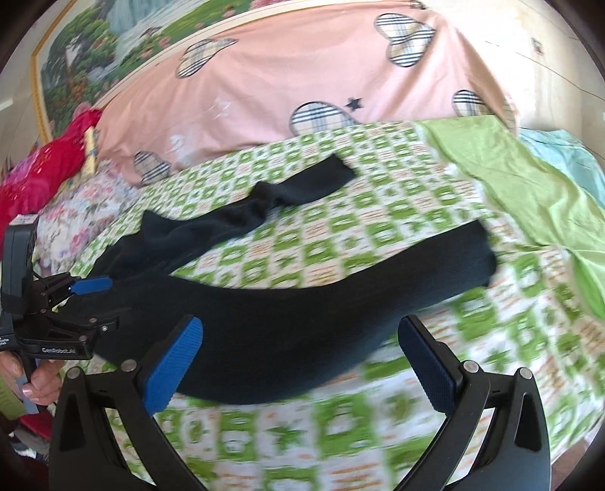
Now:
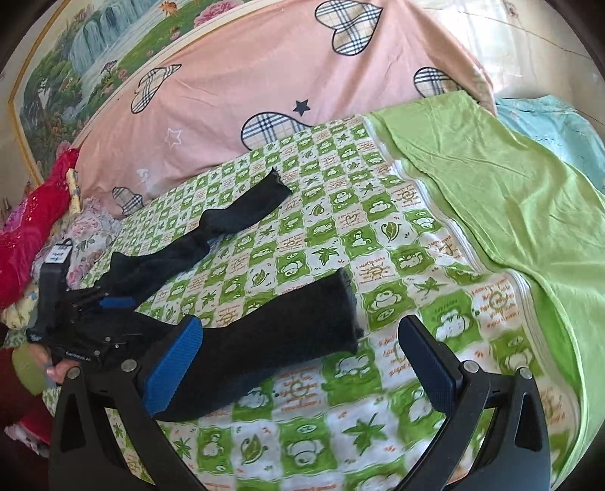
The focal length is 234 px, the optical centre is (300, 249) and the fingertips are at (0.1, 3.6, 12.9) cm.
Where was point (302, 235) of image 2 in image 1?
[381, 210]
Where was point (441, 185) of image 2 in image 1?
[491, 187]
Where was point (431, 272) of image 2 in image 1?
[501, 245]
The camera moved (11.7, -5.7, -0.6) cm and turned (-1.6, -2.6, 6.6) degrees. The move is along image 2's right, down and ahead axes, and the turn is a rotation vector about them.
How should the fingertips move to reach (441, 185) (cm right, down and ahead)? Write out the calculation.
Same point in image 1: (491, 187)
Lens distortion: too large to triangulate
Estimated depth ≈ 25.7 cm
Right of the camera ≈ 18.6 cm
Down from the camera ≈ -8.4 cm
Offset = (right, down, depth) - fingertips = (18.6, -8.4, 25.7) - (0.1, 3.6, 12.9) = (18.5, -12.0, 12.8) cm
Between the fingers? no
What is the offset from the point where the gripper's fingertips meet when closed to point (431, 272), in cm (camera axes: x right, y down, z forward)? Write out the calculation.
Same point in image 1: (501, 245)
Lens distortion: too large to triangulate
Estimated depth ≈ 18.3 cm
Right of the camera ≈ 11.7 cm
Down from the camera ≈ 2.0 cm
Offset = (right, down, depth) - fingertips = (11.7, 2.0, 18.3) - (0.1, 3.6, 12.9) = (11.6, -1.6, 5.4) cm
Between the fingers? no
